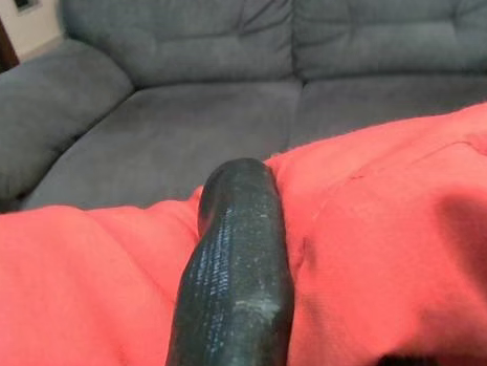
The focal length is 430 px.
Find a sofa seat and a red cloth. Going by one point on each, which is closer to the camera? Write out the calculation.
Sofa seat: at (156, 148), depth ~ 84.9 cm
Red cloth: at (434, 227), depth ~ 5.6 cm
Depths: 5.6 < 84.9
Closer: red cloth
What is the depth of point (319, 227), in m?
0.063
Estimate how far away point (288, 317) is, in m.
0.055
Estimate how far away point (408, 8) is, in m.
0.989
